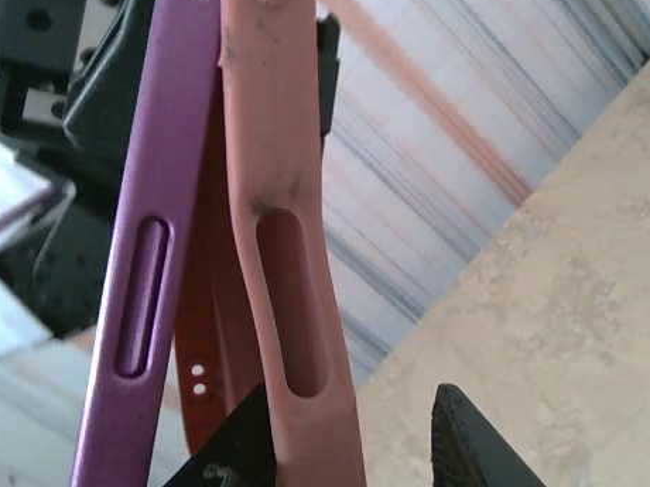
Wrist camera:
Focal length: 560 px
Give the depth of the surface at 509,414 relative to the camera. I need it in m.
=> ~0.500 metres
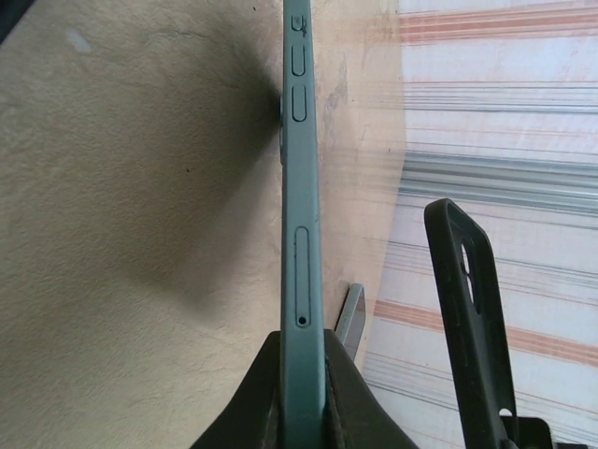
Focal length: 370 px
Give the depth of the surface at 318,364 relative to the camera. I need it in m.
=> ~0.067 metres
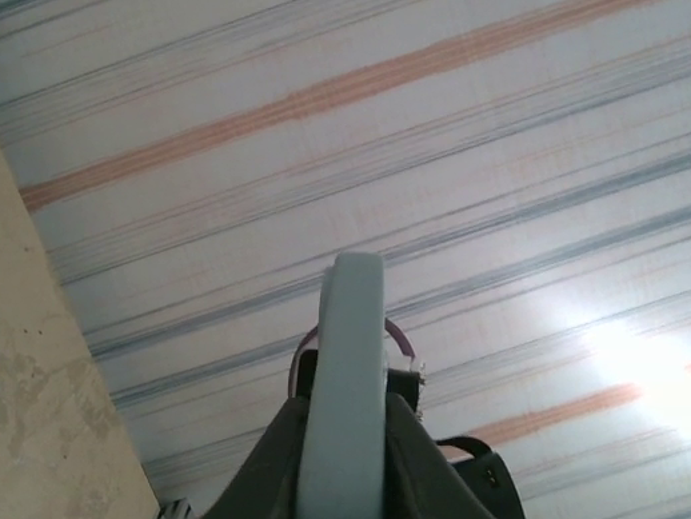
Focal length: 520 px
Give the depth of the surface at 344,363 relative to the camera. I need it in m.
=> ~0.077 metres
